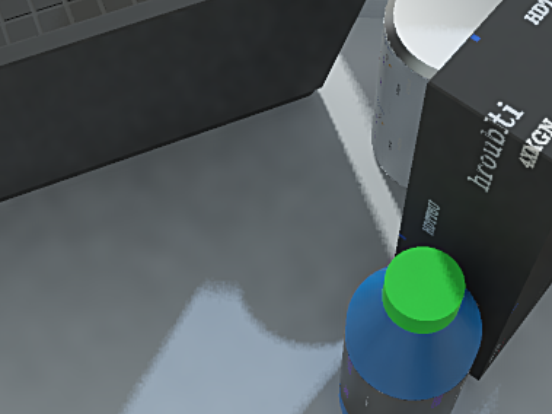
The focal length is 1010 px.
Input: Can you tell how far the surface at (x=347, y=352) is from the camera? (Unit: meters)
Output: About 0.42 metres.
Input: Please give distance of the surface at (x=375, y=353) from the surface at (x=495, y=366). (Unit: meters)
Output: About 0.13 metres.
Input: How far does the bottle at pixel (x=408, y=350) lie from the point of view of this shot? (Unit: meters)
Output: About 0.39 metres.
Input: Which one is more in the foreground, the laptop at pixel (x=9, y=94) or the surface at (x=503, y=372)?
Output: The laptop at pixel (x=9, y=94).
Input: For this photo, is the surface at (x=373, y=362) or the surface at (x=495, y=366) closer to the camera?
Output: The surface at (x=373, y=362).
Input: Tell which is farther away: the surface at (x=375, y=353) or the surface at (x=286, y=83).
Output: The surface at (x=286, y=83).
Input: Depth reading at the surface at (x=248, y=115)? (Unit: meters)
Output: About 0.57 metres.
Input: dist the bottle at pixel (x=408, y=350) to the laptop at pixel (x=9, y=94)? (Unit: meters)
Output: About 0.18 metres.
